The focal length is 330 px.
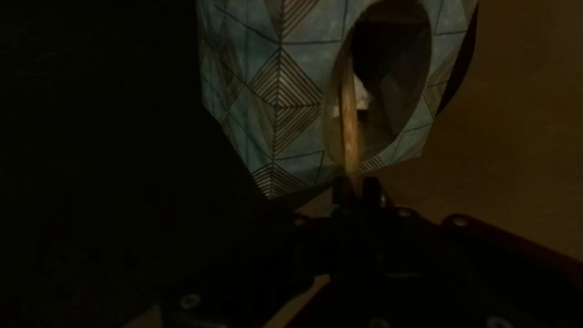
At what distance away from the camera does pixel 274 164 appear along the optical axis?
161 mm

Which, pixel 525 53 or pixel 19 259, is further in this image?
pixel 525 53

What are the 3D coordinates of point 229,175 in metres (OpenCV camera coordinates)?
(-0.061, 0.010, 0.319)

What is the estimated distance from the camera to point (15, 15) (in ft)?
0.610

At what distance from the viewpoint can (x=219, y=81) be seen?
20.5 cm

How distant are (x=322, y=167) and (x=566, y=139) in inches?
12.66

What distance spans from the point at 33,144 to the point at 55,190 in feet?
0.132

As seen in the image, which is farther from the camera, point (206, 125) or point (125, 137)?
point (206, 125)

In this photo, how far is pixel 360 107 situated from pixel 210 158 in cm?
14.5

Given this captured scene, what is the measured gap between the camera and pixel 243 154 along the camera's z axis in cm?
19.0

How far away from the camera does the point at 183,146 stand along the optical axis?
28.0 centimetres

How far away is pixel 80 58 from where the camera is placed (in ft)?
0.694

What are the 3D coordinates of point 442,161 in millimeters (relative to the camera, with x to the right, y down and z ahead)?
(176, -4, 395)

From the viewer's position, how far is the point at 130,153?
261 millimetres

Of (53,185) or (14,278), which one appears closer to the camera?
(53,185)

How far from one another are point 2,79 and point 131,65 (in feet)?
0.232

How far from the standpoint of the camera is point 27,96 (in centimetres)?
20.9

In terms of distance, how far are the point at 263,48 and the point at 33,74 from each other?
6.22 inches

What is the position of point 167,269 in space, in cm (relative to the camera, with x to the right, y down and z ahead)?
(-13.0, 10.7, 34.5)

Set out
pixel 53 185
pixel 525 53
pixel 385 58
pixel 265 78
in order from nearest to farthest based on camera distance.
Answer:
pixel 265 78, pixel 385 58, pixel 53 185, pixel 525 53

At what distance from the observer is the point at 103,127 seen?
0.240 m

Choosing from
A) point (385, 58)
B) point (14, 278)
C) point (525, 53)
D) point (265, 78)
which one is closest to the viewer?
point (265, 78)

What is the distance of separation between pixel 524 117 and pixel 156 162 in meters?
0.392
